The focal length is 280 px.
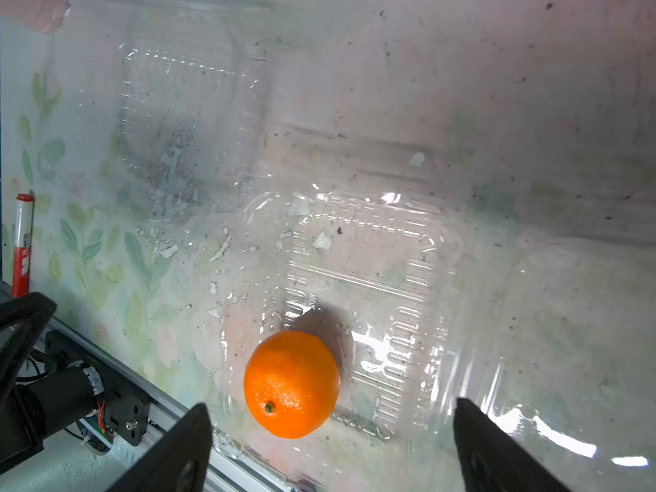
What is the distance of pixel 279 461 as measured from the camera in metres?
0.275

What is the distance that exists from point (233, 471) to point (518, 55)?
0.428 m

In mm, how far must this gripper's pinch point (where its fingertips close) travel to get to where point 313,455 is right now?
213

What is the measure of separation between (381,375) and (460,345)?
6.7 cm

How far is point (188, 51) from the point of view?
0.270m

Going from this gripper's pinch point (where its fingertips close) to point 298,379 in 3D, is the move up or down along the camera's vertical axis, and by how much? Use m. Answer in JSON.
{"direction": "down", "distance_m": 0.035}

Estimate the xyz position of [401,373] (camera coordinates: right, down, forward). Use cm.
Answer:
(6.0, 9.6, 22.2)

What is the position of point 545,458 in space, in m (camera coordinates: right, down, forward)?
(0.152, 0.139, 0.191)

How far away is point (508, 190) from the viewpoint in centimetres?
18.6

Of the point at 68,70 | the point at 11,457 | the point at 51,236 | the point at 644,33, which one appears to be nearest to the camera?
the point at 644,33

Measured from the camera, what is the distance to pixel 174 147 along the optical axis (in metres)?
0.287

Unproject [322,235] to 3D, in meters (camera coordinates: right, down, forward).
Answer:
(-0.004, -0.008, 0.236)

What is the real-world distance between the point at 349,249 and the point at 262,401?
0.417 ft

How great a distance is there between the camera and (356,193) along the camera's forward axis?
0.731 feet

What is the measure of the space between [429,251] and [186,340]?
270 millimetres

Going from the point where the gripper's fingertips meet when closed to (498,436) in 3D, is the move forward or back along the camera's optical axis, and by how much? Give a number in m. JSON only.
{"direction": "back", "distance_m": 0.020}

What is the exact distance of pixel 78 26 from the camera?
12.72 inches

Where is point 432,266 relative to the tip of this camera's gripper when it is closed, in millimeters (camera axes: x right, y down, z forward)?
(78, -38, 113)

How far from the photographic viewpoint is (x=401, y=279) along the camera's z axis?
216 millimetres

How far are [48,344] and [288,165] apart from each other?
422mm

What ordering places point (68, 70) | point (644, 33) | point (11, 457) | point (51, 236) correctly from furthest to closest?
point (51, 236) > point (68, 70) > point (11, 457) > point (644, 33)

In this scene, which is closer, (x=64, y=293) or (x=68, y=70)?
(x=68, y=70)

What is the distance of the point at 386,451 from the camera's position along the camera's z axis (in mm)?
233

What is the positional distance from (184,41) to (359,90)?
0.188 metres

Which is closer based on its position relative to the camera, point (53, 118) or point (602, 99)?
point (602, 99)

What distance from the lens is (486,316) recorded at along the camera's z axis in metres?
0.197

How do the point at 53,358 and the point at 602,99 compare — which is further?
the point at 53,358
